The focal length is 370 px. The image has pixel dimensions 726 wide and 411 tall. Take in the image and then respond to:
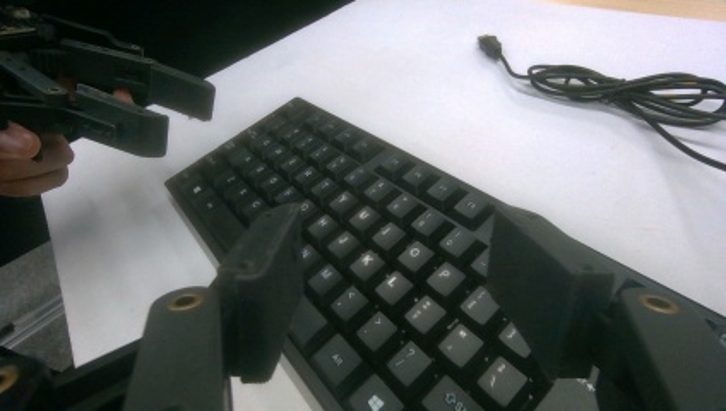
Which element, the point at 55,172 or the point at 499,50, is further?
the point at 499,50

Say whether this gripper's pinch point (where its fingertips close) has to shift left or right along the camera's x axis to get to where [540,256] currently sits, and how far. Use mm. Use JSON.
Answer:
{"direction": "right", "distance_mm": 28}

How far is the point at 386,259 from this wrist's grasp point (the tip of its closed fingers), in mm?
76

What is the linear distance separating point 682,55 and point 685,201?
15.6 cm

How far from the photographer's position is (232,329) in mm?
71

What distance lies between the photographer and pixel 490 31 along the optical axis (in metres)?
0.371

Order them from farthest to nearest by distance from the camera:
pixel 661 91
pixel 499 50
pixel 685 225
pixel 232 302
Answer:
1. pixel 499 50
2. pixel 661 91
3. pixel 685 225
4. pixel 232 302

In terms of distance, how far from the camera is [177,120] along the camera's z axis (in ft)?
1.215

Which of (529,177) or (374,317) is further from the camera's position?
(529,177)

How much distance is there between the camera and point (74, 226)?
11.27 inches

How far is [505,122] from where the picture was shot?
0.875 feet

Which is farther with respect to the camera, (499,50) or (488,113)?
(499,50)

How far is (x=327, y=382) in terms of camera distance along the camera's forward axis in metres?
0.150

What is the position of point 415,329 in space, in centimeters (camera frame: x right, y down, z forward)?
(2.2, 5.2, 15.4)

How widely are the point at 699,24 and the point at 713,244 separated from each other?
0.236m

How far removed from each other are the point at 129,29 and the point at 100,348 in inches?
15.04

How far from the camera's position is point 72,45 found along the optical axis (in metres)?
0.214

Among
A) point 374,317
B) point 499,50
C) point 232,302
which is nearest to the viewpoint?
point 232,302

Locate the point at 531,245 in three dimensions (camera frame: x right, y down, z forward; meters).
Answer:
(0.037, 0.009, 0.081)

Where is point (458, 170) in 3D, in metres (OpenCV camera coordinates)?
(0.062, -0.023, 0.243)

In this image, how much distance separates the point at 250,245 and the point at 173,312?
0.021 meters

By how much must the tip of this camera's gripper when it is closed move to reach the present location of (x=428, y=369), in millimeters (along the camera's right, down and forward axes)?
(17, 56, 31)

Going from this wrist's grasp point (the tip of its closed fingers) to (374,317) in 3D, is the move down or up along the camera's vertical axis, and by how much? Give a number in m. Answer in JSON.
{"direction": "down", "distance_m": 0.042}

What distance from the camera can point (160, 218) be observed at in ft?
0.893

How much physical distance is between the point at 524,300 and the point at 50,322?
4.438ft

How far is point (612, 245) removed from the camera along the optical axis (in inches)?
7.23

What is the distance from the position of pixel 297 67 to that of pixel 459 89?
0.602ft
